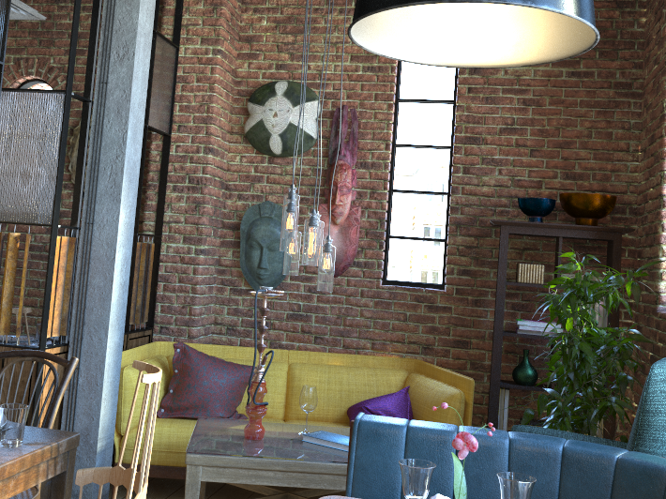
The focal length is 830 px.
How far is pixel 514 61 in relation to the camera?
1981mm

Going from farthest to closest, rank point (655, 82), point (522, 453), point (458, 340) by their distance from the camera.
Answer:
point (458, 340) → point (655, 82) → point (522, 453)

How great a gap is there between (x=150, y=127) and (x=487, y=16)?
3.38 meters

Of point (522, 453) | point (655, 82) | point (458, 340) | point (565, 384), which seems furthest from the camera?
point (458, 340)

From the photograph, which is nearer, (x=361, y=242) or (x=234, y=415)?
(x=234, y=415)

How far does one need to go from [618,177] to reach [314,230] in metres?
2.33

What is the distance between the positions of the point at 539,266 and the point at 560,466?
234 centimetres

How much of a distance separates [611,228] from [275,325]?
2.21 metres

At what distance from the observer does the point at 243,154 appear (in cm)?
566

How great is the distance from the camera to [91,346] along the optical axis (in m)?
4.20

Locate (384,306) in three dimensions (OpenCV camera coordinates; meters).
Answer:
(0.33, 0.37, 5.47)

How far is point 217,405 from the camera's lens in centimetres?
481

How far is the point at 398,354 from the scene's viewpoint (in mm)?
5454

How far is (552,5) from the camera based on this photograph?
154 centimetres

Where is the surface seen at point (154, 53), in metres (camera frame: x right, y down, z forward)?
(-1.10, -1.20, 4.98)

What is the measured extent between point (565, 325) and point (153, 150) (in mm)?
2827

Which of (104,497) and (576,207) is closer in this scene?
(104,497)

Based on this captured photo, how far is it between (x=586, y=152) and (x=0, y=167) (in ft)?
11.5

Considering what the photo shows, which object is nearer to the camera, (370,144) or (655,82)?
(655,82)

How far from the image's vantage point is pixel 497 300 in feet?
16.4

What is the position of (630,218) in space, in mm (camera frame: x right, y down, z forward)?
(1847, -200, 5214)

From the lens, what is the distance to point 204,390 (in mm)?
4796

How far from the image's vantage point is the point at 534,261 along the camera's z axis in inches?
209
